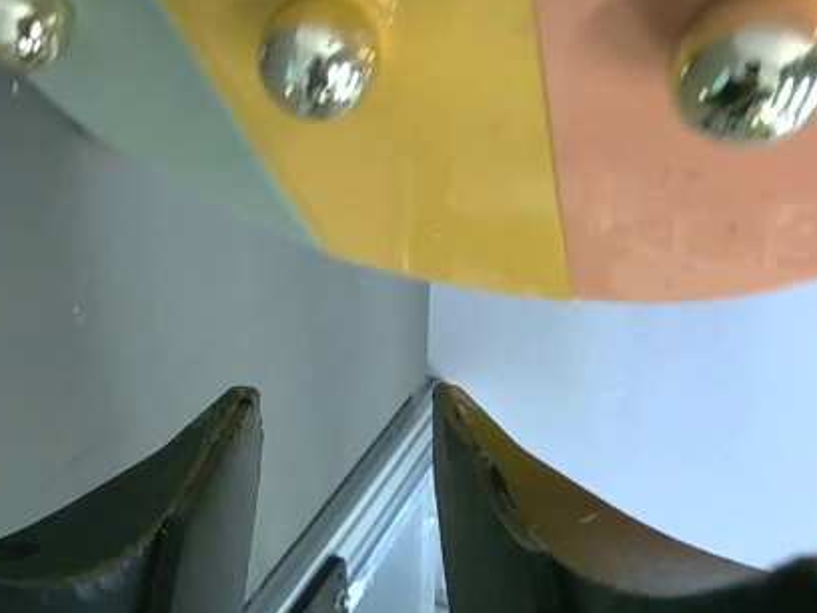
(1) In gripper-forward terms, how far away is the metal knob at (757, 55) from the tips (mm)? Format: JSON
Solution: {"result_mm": 15}
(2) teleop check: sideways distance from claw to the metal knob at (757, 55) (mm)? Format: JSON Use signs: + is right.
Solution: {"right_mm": 57}
